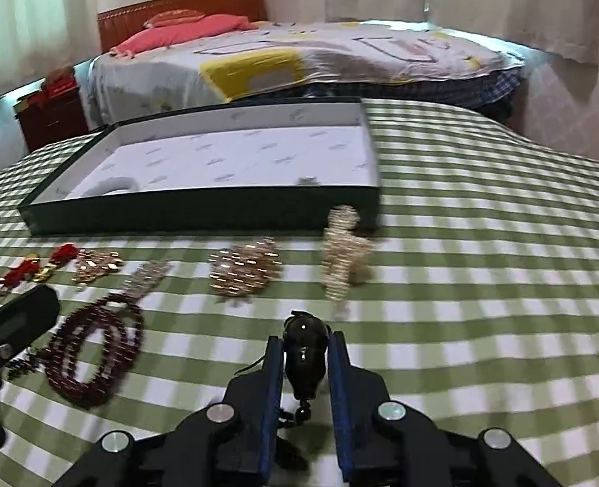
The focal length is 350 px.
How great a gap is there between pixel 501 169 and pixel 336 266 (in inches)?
9.87

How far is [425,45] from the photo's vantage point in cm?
104.3

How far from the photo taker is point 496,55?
114.0 centimetres

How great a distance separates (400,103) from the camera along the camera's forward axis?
53.5cm

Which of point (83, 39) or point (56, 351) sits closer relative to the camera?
point (56, 351)

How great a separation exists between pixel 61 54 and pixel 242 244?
256.8 cm

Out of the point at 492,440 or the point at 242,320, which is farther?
the point at 242,320

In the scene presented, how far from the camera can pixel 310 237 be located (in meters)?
0.24

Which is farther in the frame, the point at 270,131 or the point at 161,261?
the point at 270,131

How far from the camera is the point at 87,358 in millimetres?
163

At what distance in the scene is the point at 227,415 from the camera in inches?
2.80

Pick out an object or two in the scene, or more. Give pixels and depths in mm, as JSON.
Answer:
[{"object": "dark teardrop pendant", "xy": [305, 356], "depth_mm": 112}, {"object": "green-and-white checked cloth", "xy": [513, 297], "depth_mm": 179}]

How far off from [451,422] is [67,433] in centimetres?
18.3

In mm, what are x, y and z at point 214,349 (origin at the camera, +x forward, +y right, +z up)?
(167, -44, -54)

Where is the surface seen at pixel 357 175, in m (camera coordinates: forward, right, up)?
(0.298, 0.051, 0.060)

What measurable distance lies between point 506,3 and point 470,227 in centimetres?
154.2

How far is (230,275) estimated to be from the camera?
197mm

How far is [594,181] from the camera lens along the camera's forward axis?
30.5cm
